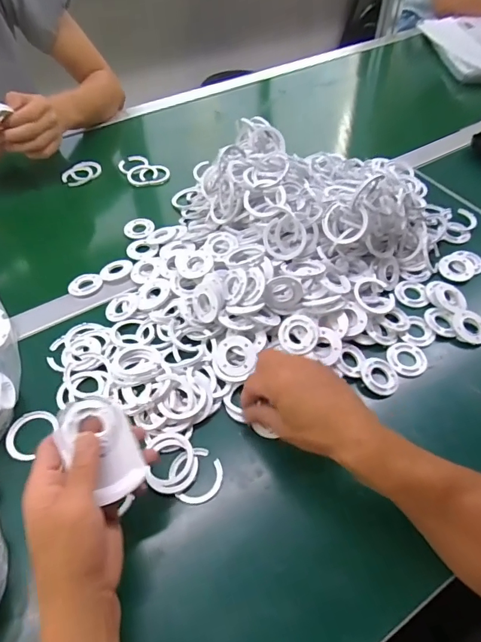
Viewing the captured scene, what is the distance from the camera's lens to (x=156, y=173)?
2.339 ft

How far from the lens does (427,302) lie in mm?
528

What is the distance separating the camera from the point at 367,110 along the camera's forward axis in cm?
123.1

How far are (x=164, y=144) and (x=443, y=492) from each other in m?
1.712

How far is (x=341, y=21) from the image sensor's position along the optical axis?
6.504 ft

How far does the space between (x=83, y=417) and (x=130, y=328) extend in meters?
0.178

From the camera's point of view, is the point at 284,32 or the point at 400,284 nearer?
the point at 400,284

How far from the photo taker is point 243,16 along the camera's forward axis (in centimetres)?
214.6

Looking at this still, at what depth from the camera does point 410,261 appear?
1.841 feet

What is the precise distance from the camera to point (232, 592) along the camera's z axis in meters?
0.345

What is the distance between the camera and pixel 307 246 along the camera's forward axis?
497mm

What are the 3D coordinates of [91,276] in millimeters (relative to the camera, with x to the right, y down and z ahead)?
(-200, -59, 560)

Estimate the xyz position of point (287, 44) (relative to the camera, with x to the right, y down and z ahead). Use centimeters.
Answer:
(24.5, -144.1, 216.8)

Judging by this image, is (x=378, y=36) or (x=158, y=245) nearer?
(x=158, y=245)

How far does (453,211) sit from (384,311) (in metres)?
0.271

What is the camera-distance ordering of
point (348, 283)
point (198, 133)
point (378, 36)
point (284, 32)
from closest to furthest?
point (348, 283), point (378, 36), point (198, 133), point (284, 32)

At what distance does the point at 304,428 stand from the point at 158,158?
1673 mm

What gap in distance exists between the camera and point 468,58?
90.3 cm

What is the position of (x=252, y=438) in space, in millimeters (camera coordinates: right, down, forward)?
(12, 120, 424)

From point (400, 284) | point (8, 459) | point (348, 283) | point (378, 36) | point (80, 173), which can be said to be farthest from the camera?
point (378, 36)

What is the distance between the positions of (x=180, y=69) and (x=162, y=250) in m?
2.291

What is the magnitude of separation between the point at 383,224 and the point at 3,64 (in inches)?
28.90

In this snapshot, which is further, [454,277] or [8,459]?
[454,277]
